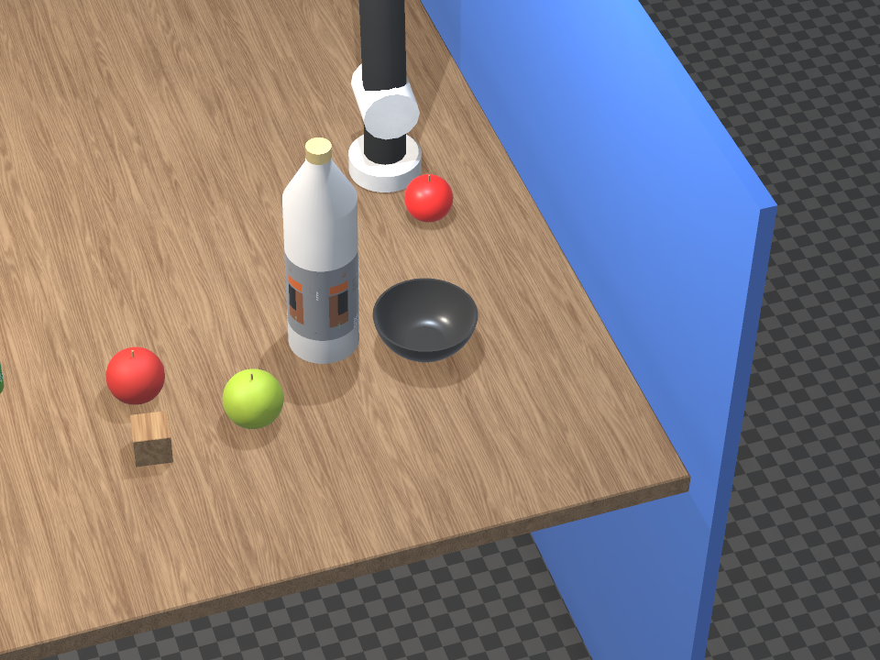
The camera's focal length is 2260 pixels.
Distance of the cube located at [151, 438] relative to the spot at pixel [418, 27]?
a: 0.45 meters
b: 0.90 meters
b: 0.90 meters
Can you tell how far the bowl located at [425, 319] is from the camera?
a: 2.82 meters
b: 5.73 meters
a: 2.82 meters
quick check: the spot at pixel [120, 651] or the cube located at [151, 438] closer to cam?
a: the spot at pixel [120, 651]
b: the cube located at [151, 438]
b: the cube located at [151, 438]
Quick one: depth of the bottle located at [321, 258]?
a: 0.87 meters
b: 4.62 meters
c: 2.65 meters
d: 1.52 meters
c: 2.65 meters
